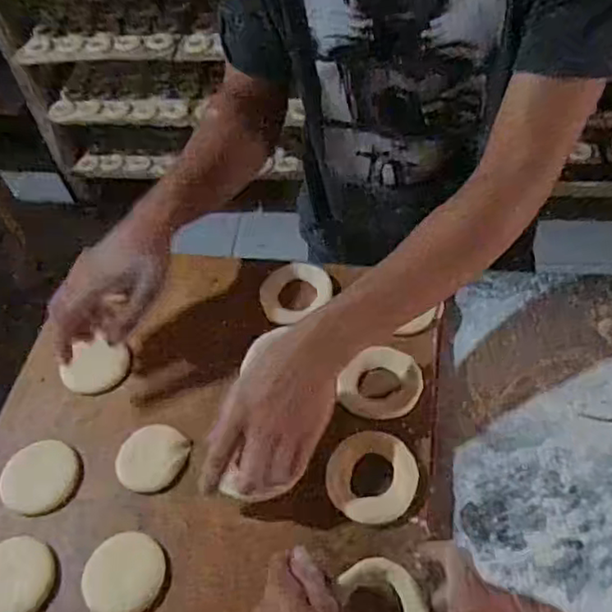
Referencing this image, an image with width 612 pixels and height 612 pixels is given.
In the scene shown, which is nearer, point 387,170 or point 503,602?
point 503,602

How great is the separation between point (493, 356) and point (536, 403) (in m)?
0.064

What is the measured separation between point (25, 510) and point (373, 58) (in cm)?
53.6

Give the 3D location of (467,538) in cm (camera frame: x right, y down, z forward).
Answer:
(13.9, 20.0, 54.6)

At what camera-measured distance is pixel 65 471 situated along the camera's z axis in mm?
588

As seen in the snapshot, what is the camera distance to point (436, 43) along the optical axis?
593 mm

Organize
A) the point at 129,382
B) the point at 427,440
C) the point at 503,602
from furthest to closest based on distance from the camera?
the point at 129,382 → the point at 427,440 → the point at 503,602

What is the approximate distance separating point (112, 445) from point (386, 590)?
0.288m

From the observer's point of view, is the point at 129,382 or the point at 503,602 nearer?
the point at 503,602

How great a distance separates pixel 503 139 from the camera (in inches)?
22.18

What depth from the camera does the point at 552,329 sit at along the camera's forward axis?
653 millimetres

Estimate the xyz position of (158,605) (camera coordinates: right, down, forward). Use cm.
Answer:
(-12.0, 24.5, 51.9)

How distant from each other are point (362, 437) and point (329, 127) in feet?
1.127

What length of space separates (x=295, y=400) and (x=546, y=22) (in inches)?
15.01

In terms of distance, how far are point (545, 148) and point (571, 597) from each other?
382mm

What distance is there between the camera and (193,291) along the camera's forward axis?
70.6 centimetres

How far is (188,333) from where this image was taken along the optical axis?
675 mm

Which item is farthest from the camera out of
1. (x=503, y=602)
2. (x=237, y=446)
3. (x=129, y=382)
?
(x=129, y=382)

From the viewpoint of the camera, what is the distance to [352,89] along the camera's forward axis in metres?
0.665

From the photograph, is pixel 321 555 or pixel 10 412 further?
pixel 10 412

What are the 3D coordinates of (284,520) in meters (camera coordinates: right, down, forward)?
(-0.018, 0.186, 0.550)

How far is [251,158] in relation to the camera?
2.461ft

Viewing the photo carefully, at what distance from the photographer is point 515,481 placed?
0.571m
